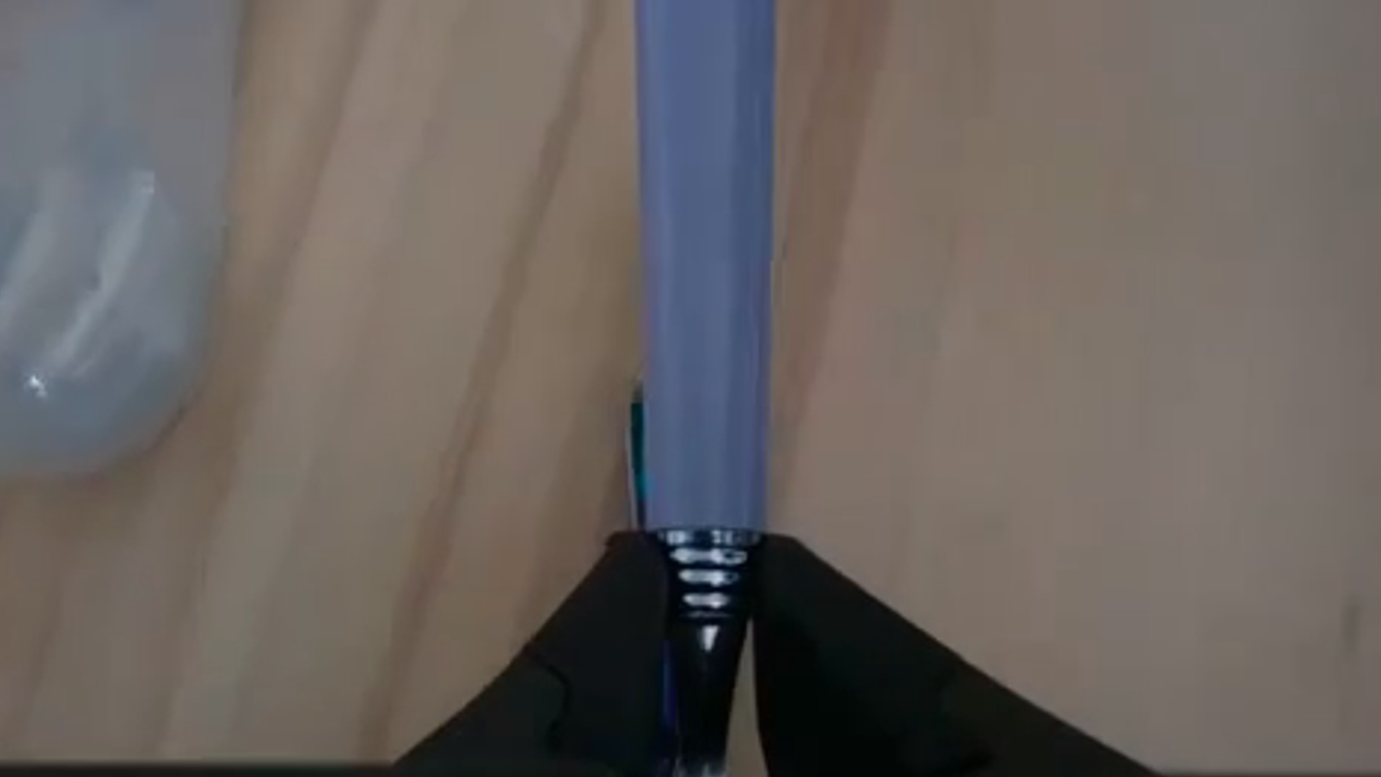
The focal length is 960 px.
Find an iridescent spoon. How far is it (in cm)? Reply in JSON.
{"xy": [697, 268], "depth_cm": 10.8}
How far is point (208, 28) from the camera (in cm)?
16.2
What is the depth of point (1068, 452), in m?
0.154
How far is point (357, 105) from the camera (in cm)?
16.1
